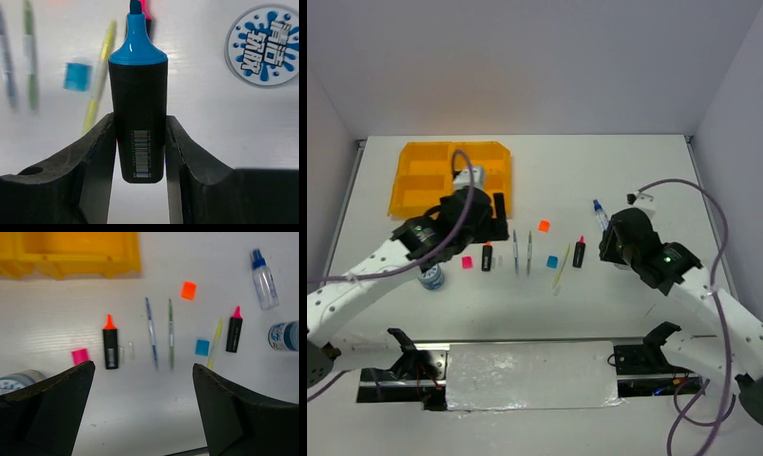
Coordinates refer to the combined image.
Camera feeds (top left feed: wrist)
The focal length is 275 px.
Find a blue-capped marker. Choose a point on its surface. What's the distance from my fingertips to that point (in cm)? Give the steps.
Where the fingertips would meet: pixel (140, 121), depth ≈ 14.9 cm
Blue-capped marker: pixel (139, 88), depth ≈ 12.4 cm
Forward = object depth - fingertip depth = 12.4 - 14.9 = -2.5 cm
Right of the fingertips ≈ 0.0 cm
Down from the fingertips ≈ -1.8 cm
Total distance = √(forward² + right² + down²) = √((-2.5)² + 0.0² + (-1.8)²) = 3.1 cm
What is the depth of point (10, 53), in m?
0.348
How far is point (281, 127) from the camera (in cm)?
26.9
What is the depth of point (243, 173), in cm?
3.4
